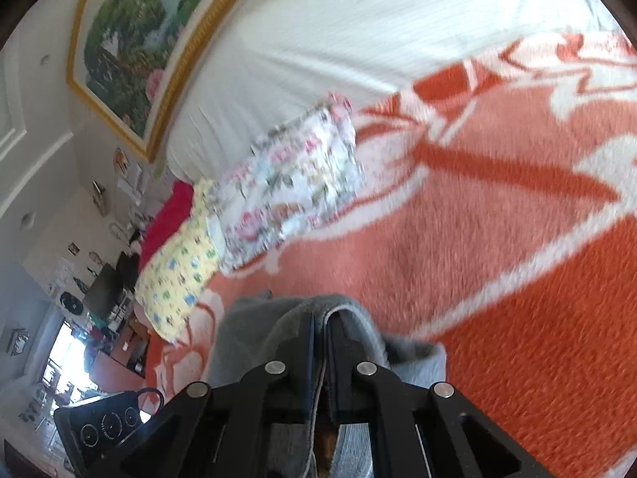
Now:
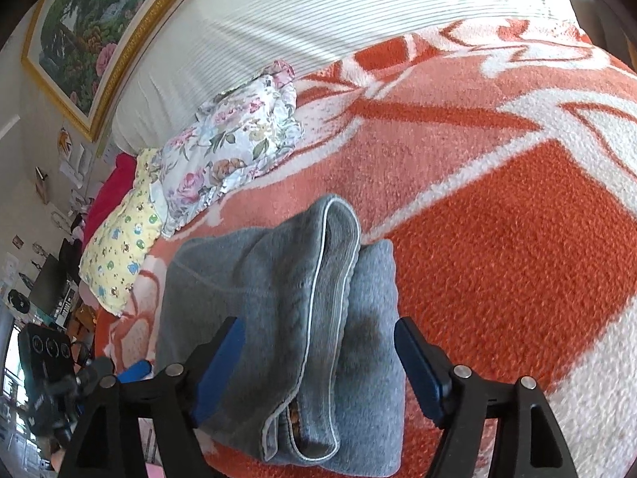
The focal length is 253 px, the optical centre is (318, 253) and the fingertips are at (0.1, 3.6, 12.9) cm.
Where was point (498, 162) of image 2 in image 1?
[573, 247]
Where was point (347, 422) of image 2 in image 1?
out of view
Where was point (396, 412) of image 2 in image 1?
out of view
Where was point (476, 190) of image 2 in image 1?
[547, 288]
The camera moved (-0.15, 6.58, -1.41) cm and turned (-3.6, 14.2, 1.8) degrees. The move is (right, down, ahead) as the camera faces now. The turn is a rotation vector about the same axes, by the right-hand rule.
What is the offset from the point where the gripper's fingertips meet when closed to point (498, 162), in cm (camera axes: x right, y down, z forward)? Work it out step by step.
Same point in image 1: (573, 247)
Lens distortion: too large to triangulate
Estimated depth ≈ 17.8 cm
Right of the camera ≈ 16.6 cm
Down from the camera ≈ -8.4 cm
Offset = (right, down, depth) − fingertips = (16.6, -8.4, 17.8) − (0.1, 3.6, 12.9) = (16.5, -12.0, 4.9) cm
If I closed now, would that point be between the fingertips? no
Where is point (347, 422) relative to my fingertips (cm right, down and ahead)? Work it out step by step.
Same point in image 1: out of view, so can't triangulate
Estimated depth ≈ 11.5 cm
Right of the camera ≈ 1.6 cm
Down from the camera ≈ 9.3 cm
Offset = (right, down, depth) − fingertips = (1.6, 9.3, 11.5) − (0.1, 3.6, 12.9) = (1.5, 5.7, -1.4) cm
If I closed now, would that point be between the fingertips? no
